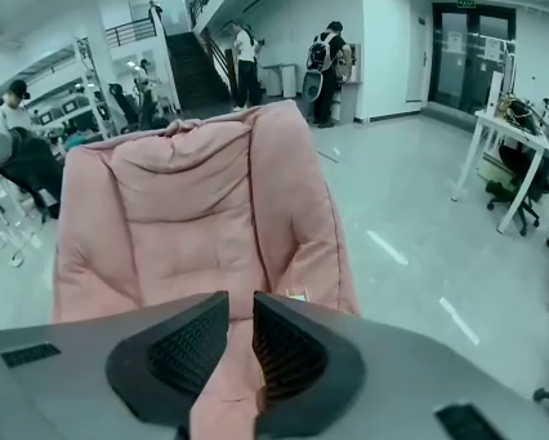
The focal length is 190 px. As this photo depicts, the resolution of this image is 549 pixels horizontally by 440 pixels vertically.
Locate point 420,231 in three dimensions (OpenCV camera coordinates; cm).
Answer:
(105.4, 10.4, 127.8)

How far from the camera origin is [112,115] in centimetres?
186.5

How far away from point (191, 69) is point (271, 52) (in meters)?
1.933

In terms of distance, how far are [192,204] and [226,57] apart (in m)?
5.081

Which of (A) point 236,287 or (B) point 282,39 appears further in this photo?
(B) point 282,39

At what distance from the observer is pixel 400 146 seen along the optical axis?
2.340 m

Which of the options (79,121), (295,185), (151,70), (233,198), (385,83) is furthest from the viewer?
(151,70)

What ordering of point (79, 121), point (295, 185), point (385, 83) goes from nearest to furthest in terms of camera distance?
point (295, 185) < point (79, 121) < point (385, 83)

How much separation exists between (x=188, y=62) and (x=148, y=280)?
16.424 ft

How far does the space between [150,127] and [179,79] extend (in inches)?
105.69

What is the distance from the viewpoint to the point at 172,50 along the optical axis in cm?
299.2

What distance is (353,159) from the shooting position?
2096 millimetres

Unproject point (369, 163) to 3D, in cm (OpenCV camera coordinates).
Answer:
(105.4, -59.6, 202.0)

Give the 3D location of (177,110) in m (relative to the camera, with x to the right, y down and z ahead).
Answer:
(-2.256, -2.585, 3.773)

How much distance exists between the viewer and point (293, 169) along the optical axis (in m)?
0.377

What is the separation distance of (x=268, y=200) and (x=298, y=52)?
14.018ft

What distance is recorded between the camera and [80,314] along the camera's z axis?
0.921 ft

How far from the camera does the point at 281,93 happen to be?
3.931 m

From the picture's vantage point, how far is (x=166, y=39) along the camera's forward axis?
2.782m

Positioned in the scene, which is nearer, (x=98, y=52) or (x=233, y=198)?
(x=233, y=198)

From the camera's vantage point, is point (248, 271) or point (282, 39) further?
point (282, 39)

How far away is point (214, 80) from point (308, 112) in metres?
2.644

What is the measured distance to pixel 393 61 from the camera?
99.16 inches
